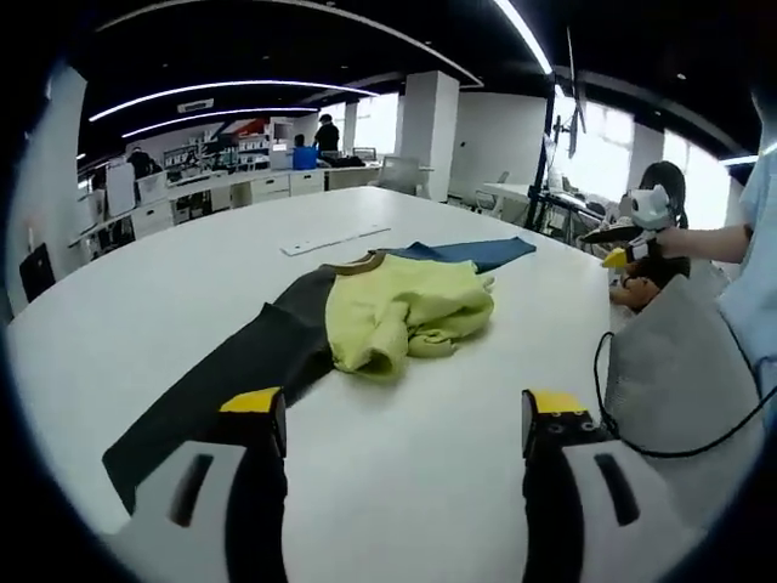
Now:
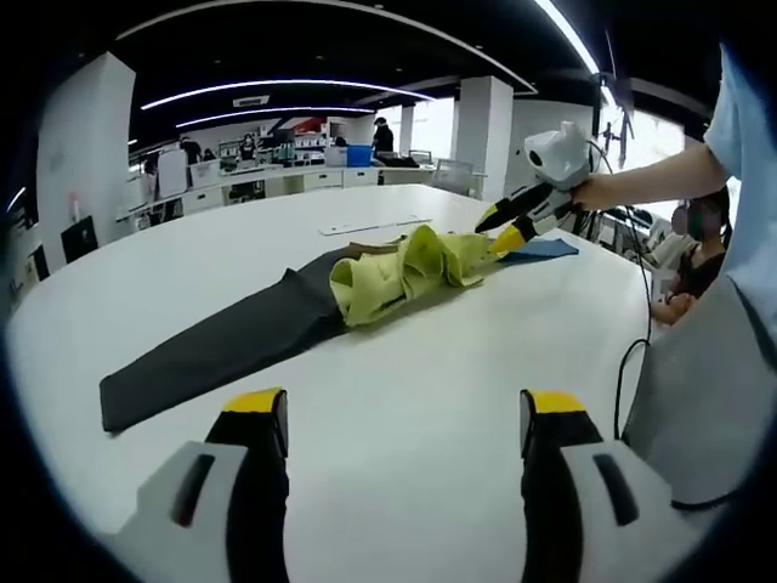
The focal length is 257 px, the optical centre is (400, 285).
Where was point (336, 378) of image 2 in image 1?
[350, 416]
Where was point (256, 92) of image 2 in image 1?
[201, 96]
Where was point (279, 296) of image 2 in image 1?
[265, 334]
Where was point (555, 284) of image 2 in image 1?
[522, 288]
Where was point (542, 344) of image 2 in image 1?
[521, 351]
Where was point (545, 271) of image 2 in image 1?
[510, 275]
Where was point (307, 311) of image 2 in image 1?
[299, 349]
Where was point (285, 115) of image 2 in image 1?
[229, 119]
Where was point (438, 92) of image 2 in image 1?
[383, 88]
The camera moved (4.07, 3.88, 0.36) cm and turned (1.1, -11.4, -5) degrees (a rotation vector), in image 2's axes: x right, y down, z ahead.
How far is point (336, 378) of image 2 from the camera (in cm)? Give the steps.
In image 1: (350, 416)
Lens distortion: too large to triangulate
Depth ≈ 20.4 cm
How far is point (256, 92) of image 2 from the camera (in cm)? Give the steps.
In image 1: (201, 96)
Lens distortion: too large to triangulate
Depth ≈ 378.3 cm
